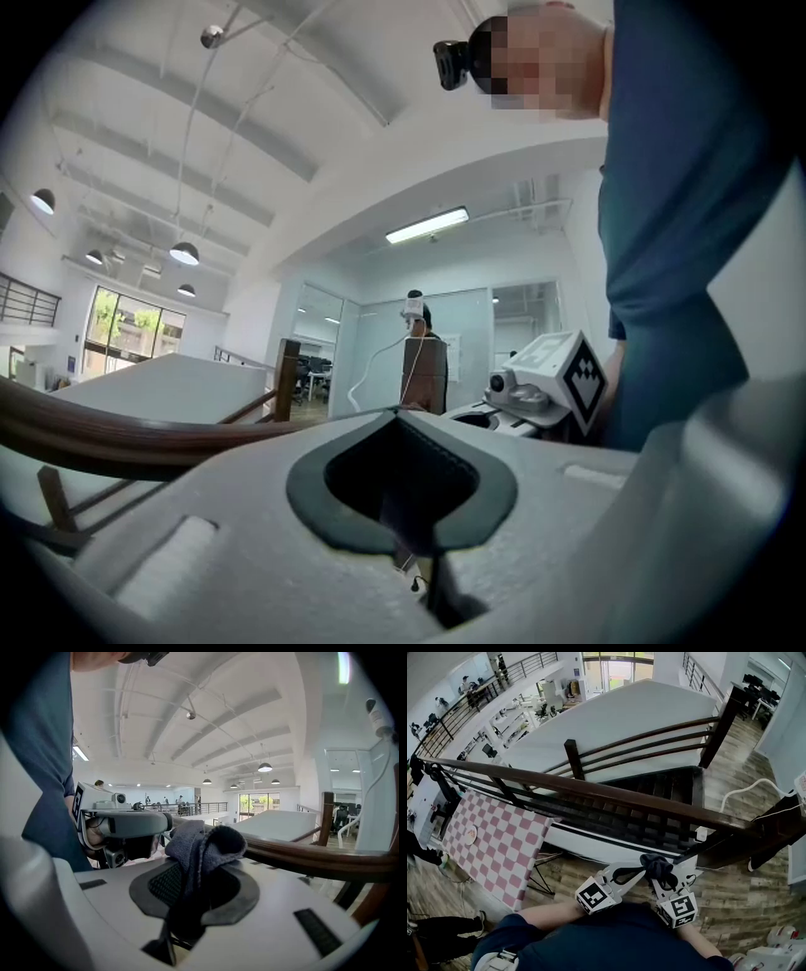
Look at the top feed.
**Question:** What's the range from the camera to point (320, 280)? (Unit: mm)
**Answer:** 2953

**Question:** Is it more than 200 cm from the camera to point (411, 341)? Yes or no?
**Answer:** no

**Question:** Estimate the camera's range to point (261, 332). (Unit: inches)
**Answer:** 95.8

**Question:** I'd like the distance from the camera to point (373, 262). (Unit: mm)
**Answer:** 3744

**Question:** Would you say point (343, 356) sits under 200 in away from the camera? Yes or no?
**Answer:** yes

